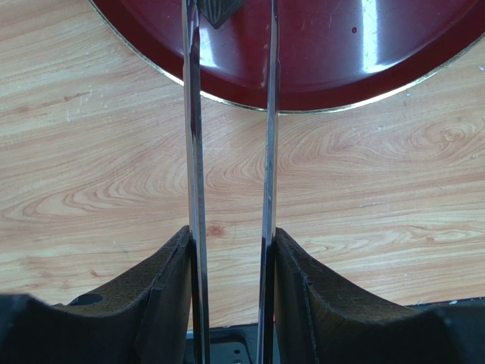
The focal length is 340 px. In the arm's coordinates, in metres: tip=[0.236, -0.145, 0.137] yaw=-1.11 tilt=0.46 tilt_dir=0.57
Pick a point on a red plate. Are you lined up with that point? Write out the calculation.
Red plate: at (362, 46)
Spot straight below the gripper: (243, 149)
Gap right in the image: about 0.078 m
Gap up in the image: about 0.076 m
Image right, in the arm's axes = (cos(yaw), sin(yaw)) = (cos(-1.11), sin(-1.11)) = (0.445, -0.896)
Image up, in the arm's axes = (-sin(yaw), cos(yaw)) = (0.896, 0.445)
Move = gap right * image right + gap up * image up = 0.078 * (0.445, -0.896) + 0.076 * (0.896, 0.445) = (0.103, -0.036) m
Target = tip + move = (0.236, -0.145) + (0.103, -0.036) = (0.339, -0.181) m
Distance to move = sqrt(0.103^2 + (-0.036)^2) = 0.109 m
Lined up (within 0.02 m)? 0.109 >= 0.02, so no
